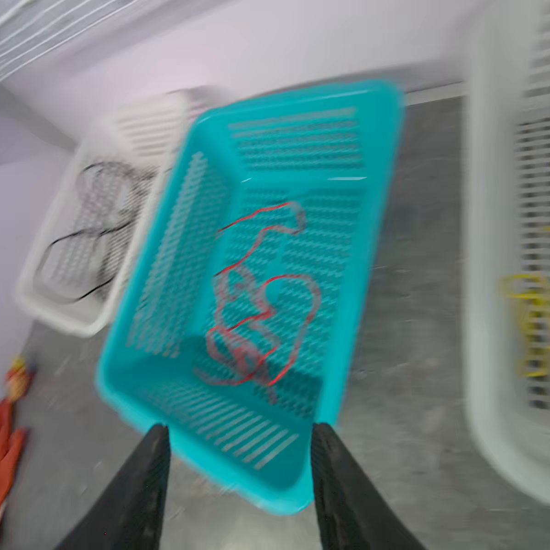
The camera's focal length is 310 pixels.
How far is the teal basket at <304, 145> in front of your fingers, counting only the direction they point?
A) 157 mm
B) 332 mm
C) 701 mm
B
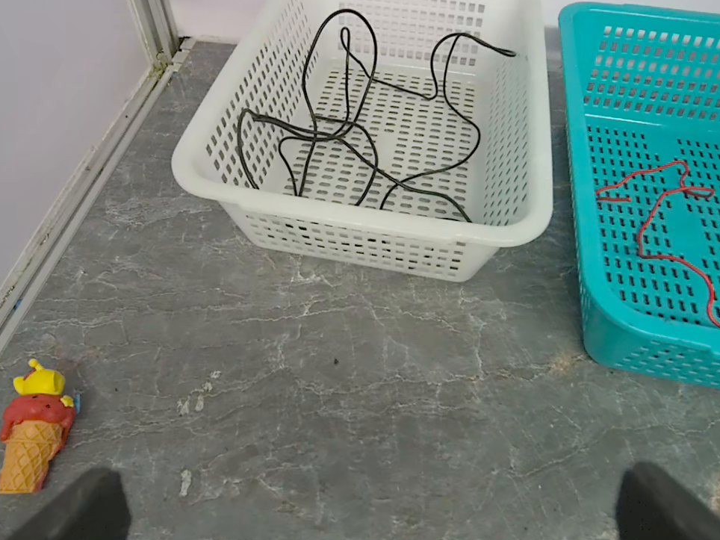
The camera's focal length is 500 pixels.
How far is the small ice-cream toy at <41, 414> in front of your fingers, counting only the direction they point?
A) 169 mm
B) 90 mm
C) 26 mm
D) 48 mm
A
